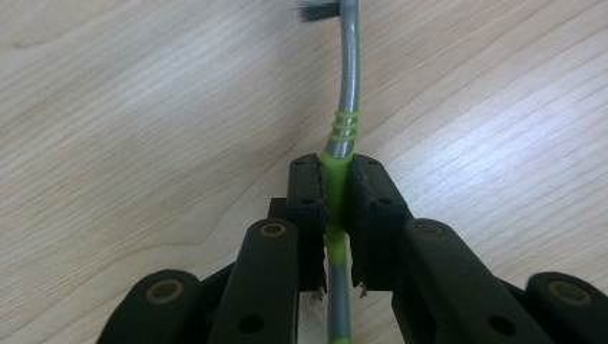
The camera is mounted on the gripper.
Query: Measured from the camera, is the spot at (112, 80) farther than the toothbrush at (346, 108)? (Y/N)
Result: Y
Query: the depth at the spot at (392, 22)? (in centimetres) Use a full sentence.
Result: The distance between the lens and the spot at (392, 22) is 11.8 centimetres.
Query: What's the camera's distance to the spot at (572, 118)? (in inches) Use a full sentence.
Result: From the lens, the spot at (572, 118) is about 4.7 inches away.
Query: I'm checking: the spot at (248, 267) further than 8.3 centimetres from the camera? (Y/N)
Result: N
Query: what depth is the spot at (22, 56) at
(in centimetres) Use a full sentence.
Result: Measured from the camera, the spot at (22, 56) is 12.9 centimetres away.
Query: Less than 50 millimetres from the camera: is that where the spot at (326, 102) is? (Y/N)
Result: N
